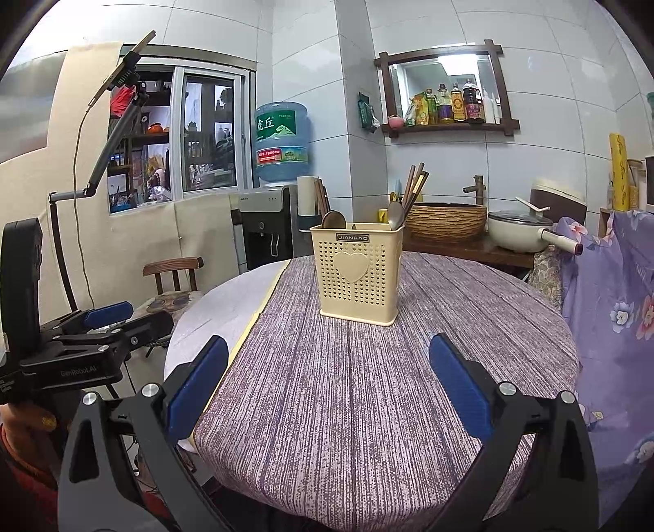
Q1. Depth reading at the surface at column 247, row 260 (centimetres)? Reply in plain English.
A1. From the viewpoint of this photo, the surface at column 247, row 260 is 124.8 centimetres away.

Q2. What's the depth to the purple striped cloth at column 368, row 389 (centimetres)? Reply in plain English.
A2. The estimated depth of the purple striped cloth at column 368, row 389 from the camera is 25.7 centimetres.

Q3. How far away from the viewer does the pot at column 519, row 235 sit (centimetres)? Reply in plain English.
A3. Looking through the camera, the pot at column 519, row 235 is about 66.5 centimetres away.

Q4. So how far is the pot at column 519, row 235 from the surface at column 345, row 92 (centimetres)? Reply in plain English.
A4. Straight-line distance, the pot at column 519, row 235 to the surface at column 345, row 92: 95.4 centimetres.

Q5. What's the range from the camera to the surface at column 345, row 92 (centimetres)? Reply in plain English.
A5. The camera's distance to the surface at column 345, row 92 comes out to 97.2 centimetres.

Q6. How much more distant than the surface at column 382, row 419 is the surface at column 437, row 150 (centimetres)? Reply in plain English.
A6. From the camera, the surface at column 437, row 150 is more distant than the surface at column 382, row 419 by 94.8 centimetres.

